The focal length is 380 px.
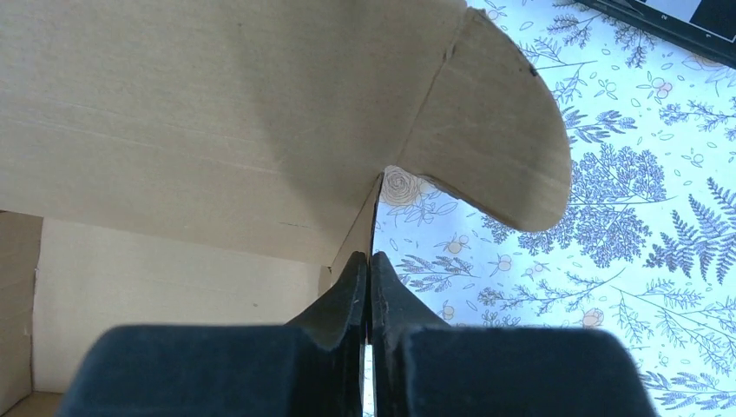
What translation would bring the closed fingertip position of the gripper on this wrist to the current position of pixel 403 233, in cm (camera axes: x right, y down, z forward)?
(3.0, 0.1, 19.7)

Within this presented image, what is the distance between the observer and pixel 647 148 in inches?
12.37

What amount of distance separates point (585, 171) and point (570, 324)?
0.454 ft

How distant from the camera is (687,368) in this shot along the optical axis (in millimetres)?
332

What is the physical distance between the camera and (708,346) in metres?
0.33

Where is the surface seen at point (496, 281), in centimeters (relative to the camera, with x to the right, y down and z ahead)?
(11.4, 6.3, 34.2)

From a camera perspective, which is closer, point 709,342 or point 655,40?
point 655,40

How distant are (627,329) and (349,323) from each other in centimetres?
35.7

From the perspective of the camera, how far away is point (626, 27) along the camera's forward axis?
305 millimetres

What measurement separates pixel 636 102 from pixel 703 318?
7.80 inches

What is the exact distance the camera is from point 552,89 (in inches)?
12.48

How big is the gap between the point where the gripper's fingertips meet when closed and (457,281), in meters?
0.22

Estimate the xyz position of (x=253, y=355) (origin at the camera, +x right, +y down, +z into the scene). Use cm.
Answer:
(-1.0, 1.2, 3.2)

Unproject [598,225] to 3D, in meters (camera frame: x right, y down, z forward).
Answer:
(0.198, 0.011, 0.326)

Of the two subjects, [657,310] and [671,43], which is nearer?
[671,43]

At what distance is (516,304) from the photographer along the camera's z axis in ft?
1.12

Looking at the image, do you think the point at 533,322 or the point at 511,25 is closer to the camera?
the point at 511,25

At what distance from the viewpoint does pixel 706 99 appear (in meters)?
0.30

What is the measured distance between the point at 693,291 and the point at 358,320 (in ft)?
1.24

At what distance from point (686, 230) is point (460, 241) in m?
0.19

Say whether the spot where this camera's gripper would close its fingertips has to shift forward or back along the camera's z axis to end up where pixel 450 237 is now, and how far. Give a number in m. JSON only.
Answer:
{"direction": "forward", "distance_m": 0.193}

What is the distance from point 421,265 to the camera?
348 millimetres

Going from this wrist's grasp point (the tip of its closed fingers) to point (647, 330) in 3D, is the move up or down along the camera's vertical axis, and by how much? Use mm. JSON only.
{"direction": "down", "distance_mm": 87}

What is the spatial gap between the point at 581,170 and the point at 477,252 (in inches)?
4.44

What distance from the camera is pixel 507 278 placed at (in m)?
0.34
